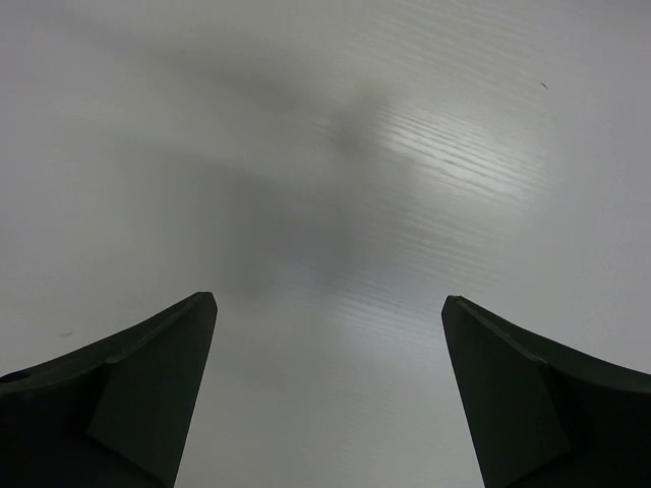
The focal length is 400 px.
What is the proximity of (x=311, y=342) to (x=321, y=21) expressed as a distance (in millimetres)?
195

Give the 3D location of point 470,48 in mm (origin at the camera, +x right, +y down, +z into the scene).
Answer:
(74, -109, 215)

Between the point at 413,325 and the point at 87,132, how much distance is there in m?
0.236

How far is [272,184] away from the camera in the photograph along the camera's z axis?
24.3 cm

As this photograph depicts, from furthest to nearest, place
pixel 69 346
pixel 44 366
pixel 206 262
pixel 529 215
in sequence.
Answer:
pixel 69 346
pixel 206 262
pixel 529 215
pixel 44 366

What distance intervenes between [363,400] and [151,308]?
0.160 meters

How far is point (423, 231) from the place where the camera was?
0.245 metres

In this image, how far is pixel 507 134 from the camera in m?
0.226

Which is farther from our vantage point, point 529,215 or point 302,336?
point 302,336

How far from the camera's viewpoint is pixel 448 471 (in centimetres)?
29.5

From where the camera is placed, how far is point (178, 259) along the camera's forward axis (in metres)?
0.260

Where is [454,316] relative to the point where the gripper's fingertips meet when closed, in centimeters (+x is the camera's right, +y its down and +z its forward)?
(4.4, 0.2, -1.3)

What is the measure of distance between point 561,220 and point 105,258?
290 mm

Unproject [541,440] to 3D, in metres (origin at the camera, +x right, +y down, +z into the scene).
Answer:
(0.042, 0.039, 0.080)

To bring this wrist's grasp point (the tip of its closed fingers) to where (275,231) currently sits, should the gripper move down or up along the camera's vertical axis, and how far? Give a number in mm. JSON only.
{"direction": "up", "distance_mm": 33}

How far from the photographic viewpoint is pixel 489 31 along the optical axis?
21.1 cm

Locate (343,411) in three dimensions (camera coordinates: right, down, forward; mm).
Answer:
(7, 116, 286)

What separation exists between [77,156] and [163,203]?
0.194ft

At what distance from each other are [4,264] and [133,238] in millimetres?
96

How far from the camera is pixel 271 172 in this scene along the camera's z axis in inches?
9.47

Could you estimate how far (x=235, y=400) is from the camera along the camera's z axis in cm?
28.9

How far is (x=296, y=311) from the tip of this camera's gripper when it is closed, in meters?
0.120

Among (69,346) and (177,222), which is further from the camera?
(69,346)

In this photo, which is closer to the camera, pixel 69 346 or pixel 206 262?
pixel 206 262

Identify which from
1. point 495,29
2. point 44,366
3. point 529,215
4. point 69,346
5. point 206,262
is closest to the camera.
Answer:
point 44,366

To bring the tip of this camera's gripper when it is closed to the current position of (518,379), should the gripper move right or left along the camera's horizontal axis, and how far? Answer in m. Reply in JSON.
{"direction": "right", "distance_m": 0.045}

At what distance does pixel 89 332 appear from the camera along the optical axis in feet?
0.919
